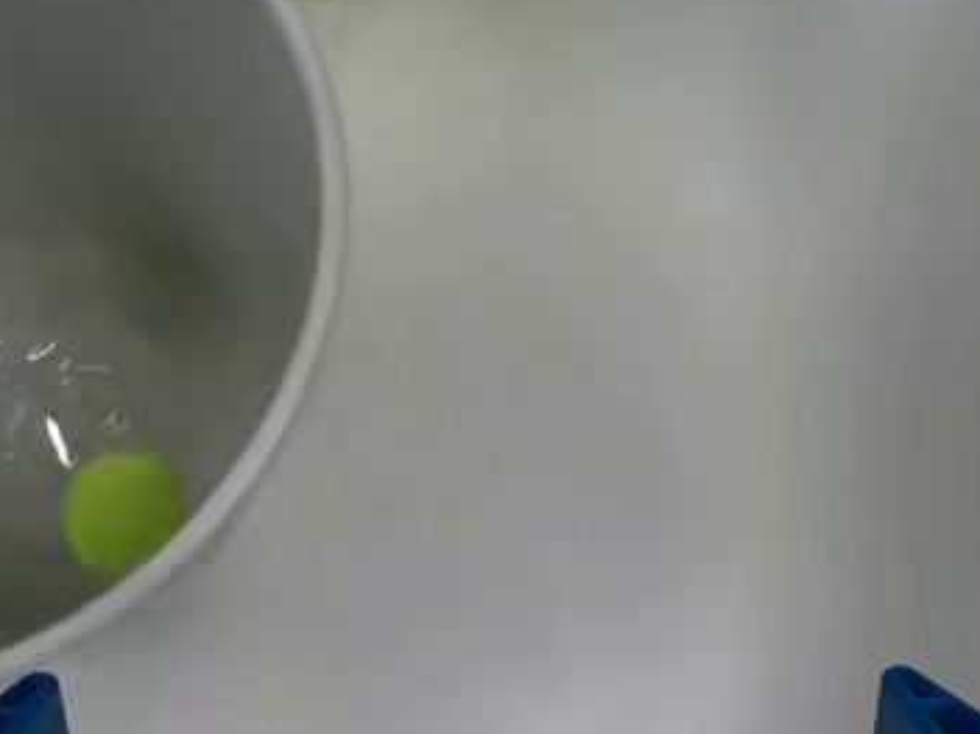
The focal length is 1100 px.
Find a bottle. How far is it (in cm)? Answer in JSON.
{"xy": [48, 420], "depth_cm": 43.8}
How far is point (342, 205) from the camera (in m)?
0.23
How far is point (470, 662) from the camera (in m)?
0.44
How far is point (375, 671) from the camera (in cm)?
43.3
